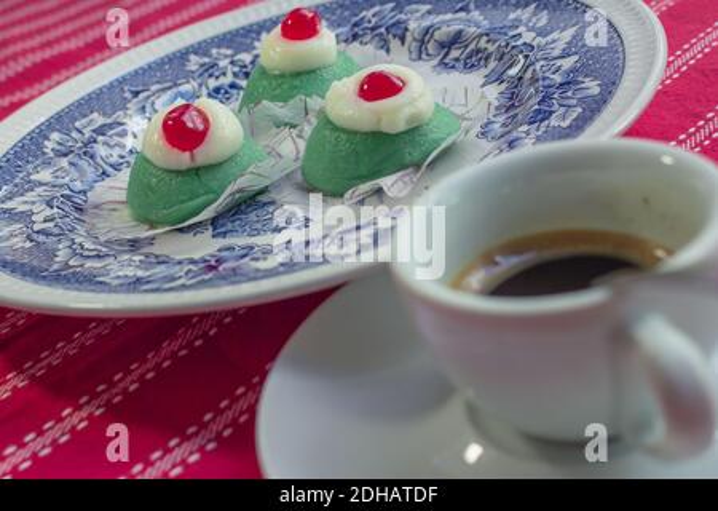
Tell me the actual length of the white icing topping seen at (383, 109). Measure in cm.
3.5 cm
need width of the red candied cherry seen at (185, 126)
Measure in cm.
1.5 cm
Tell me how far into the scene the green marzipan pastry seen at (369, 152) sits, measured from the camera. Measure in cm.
50.5 cm
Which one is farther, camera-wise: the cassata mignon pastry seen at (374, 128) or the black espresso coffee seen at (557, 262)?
the cassata mignon pastry
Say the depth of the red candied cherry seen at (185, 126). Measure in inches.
20.1 in
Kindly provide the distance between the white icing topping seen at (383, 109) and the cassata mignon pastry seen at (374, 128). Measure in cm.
0.8 cm
